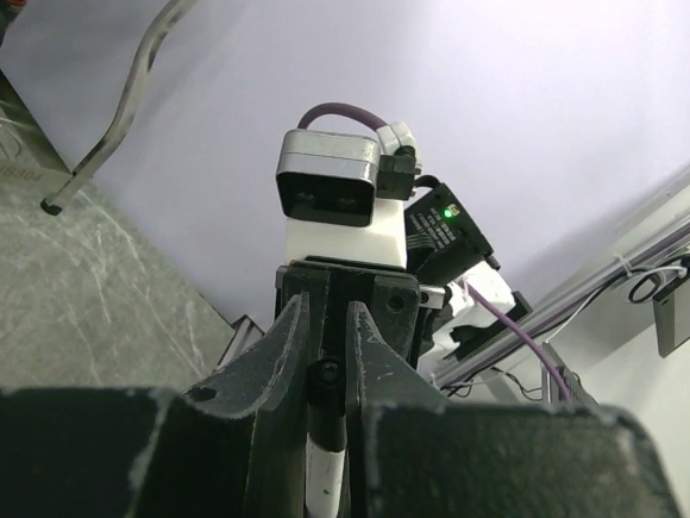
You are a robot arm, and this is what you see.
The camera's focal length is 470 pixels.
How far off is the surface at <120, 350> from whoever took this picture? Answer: 52.3 cm
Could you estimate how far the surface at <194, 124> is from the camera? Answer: 70.0 cm
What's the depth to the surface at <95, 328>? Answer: 51.5 cm
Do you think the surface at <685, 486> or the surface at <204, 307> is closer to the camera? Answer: the surface at <204, 307>
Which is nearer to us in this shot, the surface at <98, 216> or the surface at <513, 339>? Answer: the surface at <98, 216>
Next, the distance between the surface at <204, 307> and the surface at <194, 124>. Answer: 27.7 cm
